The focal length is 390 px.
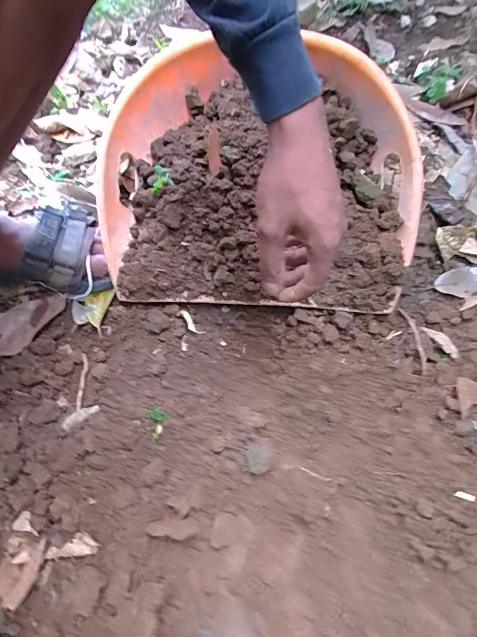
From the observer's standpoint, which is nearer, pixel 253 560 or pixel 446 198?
pixel 253 560

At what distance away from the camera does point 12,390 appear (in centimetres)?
48.7

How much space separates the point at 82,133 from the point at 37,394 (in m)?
0.443

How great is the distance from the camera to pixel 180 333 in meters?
0.516

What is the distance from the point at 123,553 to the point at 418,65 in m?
0.920

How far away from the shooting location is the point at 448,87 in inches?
27.99

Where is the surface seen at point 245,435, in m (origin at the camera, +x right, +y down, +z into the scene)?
(0.008, 0.136, 0.457)

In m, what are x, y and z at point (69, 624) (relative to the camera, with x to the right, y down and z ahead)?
(-0.167, 0.302, 0.390)

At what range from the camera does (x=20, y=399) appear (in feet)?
1.588

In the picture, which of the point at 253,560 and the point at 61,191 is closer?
the point at 253,560

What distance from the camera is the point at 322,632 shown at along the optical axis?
39.5cm

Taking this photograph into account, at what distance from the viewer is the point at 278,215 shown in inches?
12.20

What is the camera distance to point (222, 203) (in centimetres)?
51.1

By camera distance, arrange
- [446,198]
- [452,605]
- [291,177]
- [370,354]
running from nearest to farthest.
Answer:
[291,177]
[452,605]
[370,354]
[446,198]

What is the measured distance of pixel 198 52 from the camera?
0.592 metres

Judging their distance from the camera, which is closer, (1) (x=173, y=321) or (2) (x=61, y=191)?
(1) (x=173, y=321)

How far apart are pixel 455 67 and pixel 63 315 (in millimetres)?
814

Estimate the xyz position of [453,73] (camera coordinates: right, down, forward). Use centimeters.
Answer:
(39.4, -44.8, 72.5)

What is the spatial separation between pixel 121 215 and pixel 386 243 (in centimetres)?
36.3

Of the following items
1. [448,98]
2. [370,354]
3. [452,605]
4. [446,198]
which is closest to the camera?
[452,605]

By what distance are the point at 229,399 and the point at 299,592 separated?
21.3cm

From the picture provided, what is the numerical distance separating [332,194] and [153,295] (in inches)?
11.21

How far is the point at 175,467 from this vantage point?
1.484 feet
